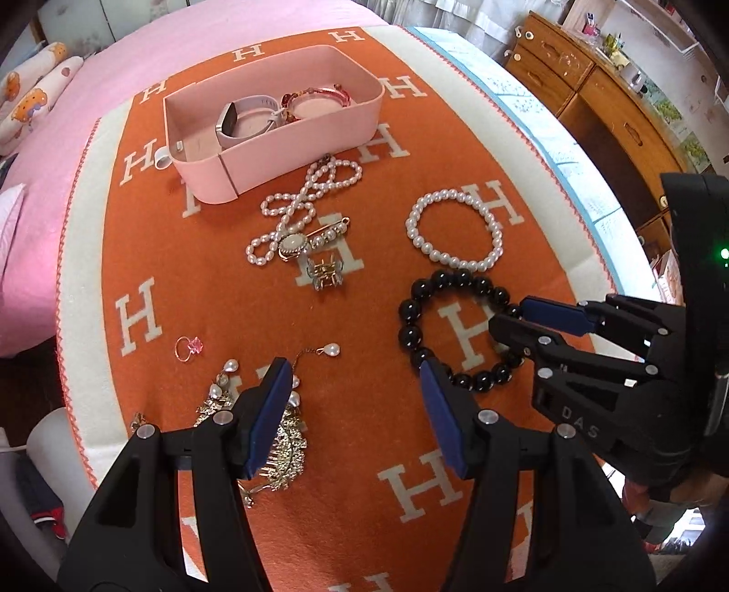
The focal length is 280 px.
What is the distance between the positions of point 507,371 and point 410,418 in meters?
0.07

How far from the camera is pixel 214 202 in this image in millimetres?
187

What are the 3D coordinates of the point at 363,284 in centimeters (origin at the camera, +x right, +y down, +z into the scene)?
(0.3, -0.1, 17.8)

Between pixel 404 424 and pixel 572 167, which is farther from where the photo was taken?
pixel 572 167

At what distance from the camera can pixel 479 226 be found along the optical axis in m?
0.20

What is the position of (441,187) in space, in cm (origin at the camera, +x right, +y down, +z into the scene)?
(6.7, -7.9, 20.8)

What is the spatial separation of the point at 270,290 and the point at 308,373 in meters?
0.06

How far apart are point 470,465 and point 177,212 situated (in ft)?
0.79

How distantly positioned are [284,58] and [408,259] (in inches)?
9.11

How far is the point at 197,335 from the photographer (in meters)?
0.16

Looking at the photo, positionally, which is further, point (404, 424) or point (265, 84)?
point (265, 84)

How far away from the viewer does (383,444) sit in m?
0.15

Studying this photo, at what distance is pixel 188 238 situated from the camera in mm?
179

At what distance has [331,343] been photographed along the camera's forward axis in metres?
0.16

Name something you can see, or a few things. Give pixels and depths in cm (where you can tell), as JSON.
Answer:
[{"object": "pink bangle", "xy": [315, 98]}, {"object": "gold hair comb", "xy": [282, 451], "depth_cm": 14.0}, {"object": "white pearl bracelet", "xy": [456, 262]}, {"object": "pink box", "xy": [274, 150], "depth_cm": 17.2}, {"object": "watch", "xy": [245, 121], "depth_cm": 21.6}, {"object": "black bracelet", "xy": [409, 313]}]

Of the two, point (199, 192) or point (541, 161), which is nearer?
point (199, 192)

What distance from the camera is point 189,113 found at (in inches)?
7.73

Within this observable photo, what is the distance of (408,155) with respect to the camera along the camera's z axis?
0.22 m
